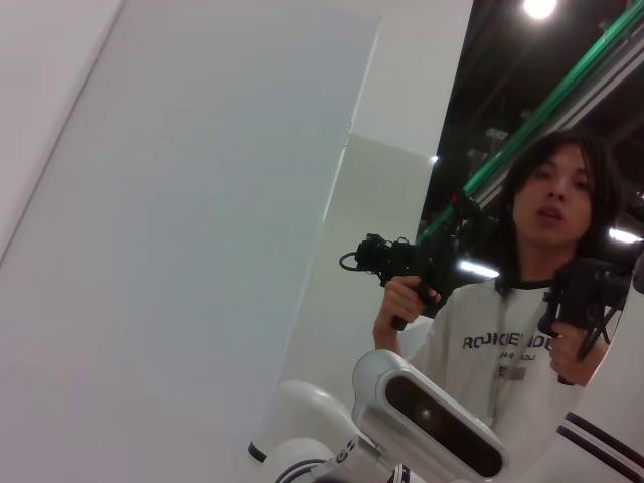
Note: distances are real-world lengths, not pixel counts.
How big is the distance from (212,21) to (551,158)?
1.933ft

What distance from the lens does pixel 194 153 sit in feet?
2.778

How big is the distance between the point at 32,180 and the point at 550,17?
3.187 meters

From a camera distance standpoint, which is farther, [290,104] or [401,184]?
[401,184]

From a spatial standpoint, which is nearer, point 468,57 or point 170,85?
point 170,85

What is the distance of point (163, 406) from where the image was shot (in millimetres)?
747

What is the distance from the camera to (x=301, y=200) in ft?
2.803

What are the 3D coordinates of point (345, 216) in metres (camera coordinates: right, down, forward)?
(0.089, -0.082, 1.814)

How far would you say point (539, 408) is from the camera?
0.935 meters

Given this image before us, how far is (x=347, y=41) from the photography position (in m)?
0.944

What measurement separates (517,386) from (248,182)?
0.526 metres

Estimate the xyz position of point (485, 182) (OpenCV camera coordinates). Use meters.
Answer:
(0.949, -0.345, 3.435)

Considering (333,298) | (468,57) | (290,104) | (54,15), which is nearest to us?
(54,15)

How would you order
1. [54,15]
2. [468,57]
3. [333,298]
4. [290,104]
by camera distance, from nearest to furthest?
1. [54,15]
2. [290,104]
3. [333,298]
4. [468,57]

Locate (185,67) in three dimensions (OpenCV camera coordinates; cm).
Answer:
(-18.6, -25.3, 88.3)

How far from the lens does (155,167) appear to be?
0.830 meters

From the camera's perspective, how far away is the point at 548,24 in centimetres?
333.2

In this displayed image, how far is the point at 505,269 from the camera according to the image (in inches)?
42.86

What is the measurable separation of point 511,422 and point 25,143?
78.9 centimetres

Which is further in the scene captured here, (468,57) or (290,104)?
(468,57)

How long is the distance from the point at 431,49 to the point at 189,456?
5.312ft

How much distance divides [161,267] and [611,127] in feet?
11.342

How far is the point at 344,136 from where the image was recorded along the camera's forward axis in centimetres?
89.4
